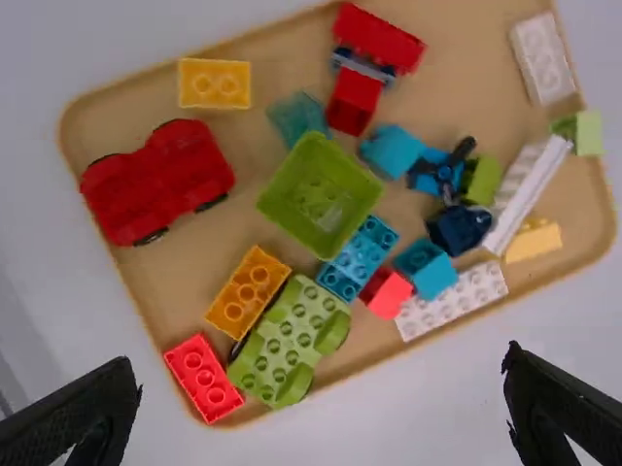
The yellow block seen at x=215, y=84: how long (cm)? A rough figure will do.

5

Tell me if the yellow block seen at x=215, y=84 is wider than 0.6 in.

yes

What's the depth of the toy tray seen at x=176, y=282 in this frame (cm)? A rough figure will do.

29

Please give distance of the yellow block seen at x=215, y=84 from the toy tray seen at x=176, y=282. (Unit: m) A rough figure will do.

0.15

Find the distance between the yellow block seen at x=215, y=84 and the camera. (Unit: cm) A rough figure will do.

26

